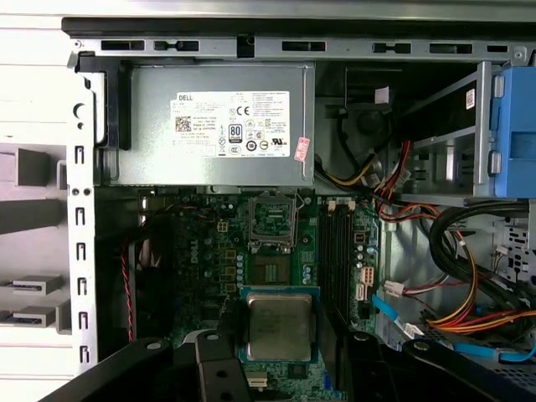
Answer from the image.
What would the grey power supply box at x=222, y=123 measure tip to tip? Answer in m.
That's around 0.119 m.

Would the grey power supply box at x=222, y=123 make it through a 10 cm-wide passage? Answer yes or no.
yes

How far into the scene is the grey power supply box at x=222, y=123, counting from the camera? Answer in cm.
Somewhere near 21.6 cm.

